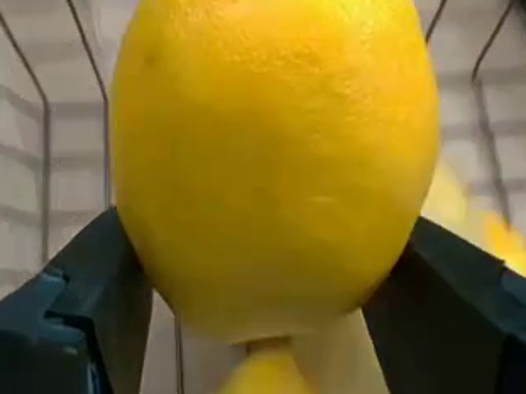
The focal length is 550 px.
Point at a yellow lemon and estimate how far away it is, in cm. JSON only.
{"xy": [276, 110], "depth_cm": 6.8}
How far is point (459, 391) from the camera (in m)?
0.067
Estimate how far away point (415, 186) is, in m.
0.074
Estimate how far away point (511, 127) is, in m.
0.245
